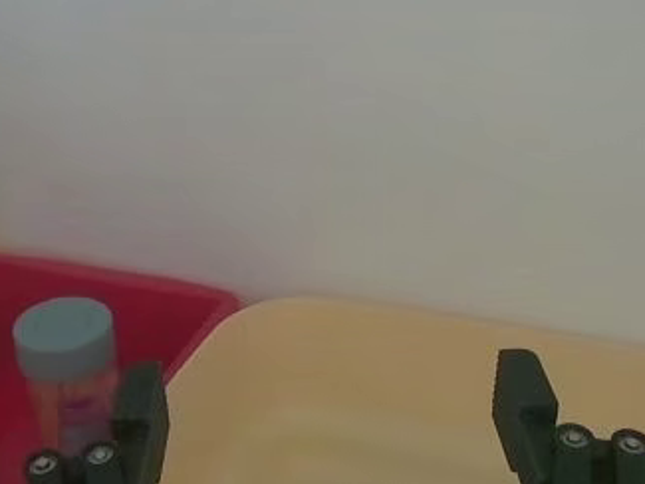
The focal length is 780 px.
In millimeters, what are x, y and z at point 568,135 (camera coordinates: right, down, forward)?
(114, -50, 365)

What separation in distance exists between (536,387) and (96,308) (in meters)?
0.283

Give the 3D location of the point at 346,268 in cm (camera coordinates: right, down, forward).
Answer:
(1.3, 1.5, 44.1)

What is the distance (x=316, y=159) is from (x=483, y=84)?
98 millimetres

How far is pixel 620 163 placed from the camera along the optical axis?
36.3 cm

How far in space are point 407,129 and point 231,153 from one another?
102 mm

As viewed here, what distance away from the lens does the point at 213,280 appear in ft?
1.533

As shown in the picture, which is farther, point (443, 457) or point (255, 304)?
point (255, 304)

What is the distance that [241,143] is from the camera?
43.0 centimetres

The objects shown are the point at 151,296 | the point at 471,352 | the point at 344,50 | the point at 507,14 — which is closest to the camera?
the point at 507,14

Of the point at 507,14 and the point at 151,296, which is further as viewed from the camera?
the point at 151,296

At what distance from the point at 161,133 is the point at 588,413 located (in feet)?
0.909

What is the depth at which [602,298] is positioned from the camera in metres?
0.395

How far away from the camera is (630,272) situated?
0.385m

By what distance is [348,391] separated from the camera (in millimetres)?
434

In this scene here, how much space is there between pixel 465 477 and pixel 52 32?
333 mm

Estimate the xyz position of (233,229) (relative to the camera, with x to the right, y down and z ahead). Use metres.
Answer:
(-0.052, -0.008, 0.453)

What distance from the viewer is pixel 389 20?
37.0cm

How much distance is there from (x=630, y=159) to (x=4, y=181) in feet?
1.191

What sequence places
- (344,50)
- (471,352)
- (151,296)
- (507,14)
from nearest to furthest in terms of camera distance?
(507,14), (344,50), (471,352), (151,296)

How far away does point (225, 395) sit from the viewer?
1.333 feet

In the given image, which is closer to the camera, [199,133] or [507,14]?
[507,14]

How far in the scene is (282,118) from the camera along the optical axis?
41.4 centimetres
